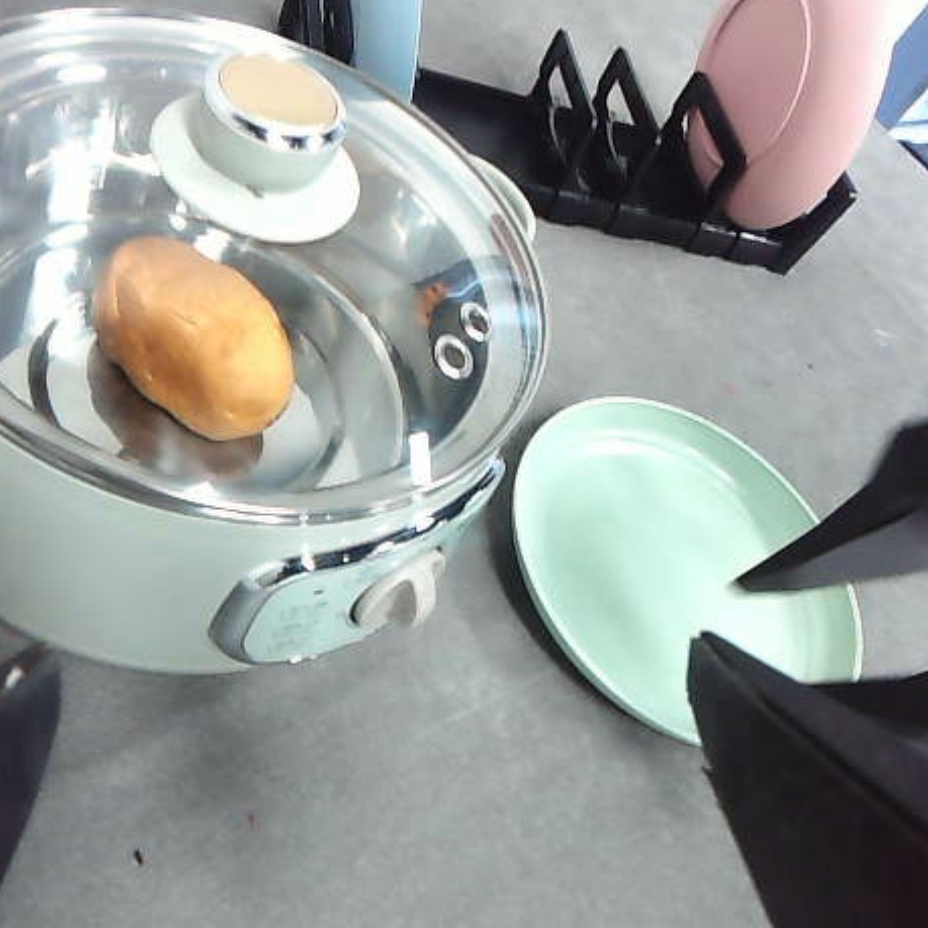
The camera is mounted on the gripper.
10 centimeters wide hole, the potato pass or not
yes

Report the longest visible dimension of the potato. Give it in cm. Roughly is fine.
9

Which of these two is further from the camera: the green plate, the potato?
green plate

